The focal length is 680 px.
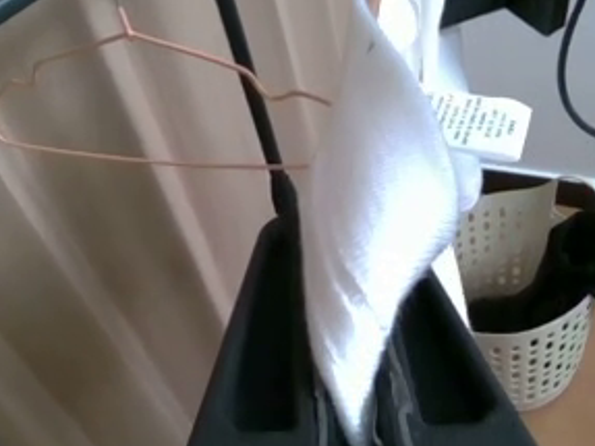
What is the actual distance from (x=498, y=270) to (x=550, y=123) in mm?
431

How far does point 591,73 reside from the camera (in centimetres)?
162.2

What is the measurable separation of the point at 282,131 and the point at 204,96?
0.765 feet

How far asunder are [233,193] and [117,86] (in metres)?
0.34

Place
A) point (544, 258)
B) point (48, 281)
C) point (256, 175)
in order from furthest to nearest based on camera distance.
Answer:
point (544, 258) → point (256, 175) → point (48, 281)

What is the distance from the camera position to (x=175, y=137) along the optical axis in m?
0.97

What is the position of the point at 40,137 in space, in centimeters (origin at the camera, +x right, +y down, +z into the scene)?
(-29.5, -9.7, 76.9)

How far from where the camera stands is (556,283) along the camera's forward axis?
1299mm

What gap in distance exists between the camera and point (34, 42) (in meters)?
0.73

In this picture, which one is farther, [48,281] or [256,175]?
[256,175]

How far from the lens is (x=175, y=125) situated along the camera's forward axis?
0.97 m

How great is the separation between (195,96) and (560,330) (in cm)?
76.8

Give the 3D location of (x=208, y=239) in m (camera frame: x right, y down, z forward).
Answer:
(-0.146, 0.026, 1.089)

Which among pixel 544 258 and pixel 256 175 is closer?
pixel 256 175

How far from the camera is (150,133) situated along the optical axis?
906mm

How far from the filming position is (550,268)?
132.6cm

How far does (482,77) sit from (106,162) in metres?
1.17

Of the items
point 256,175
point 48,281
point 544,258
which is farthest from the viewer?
point 544,258

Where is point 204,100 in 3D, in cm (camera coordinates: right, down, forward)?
(-14.1, -18.2, 101.3)

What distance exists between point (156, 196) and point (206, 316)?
26.4cm

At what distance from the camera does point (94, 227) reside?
884 mm

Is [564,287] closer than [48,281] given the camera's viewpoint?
No

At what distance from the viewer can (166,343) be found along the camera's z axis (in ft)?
3.55
